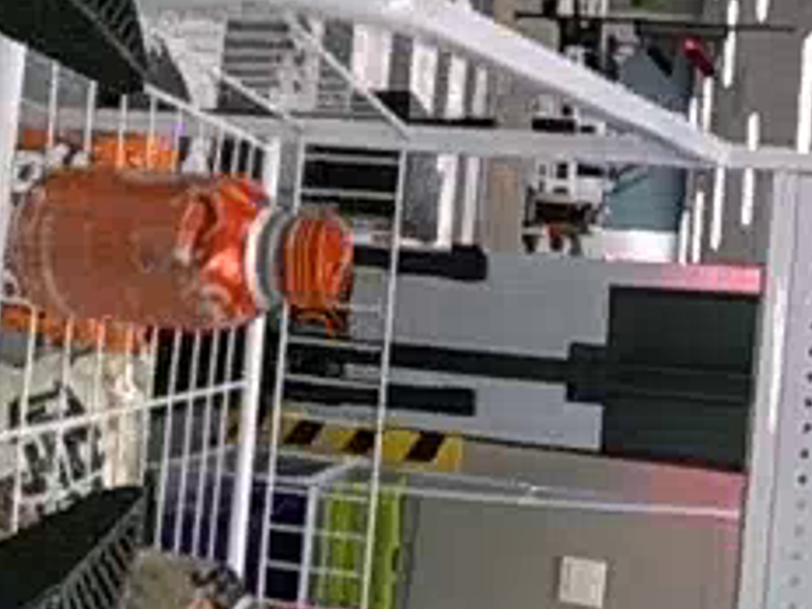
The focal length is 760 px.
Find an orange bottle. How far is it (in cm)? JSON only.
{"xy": [169, 250], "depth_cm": 28.9}
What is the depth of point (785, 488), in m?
0.47
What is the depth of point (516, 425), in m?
2.03
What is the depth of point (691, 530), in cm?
204.7
